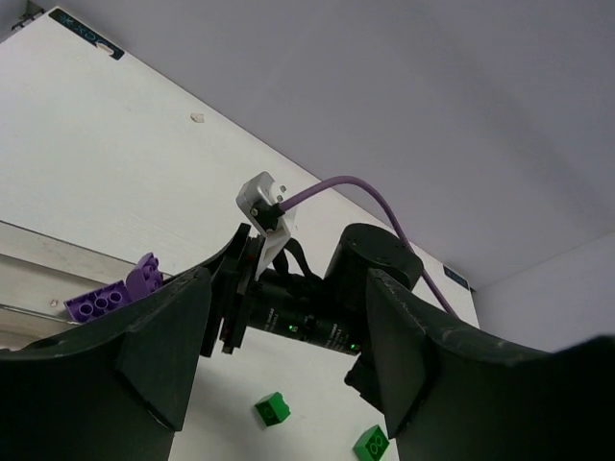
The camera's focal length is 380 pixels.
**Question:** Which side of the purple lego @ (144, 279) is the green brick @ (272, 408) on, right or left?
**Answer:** right

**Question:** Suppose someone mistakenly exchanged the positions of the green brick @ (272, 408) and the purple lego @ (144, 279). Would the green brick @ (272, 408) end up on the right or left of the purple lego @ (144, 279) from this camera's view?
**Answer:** left

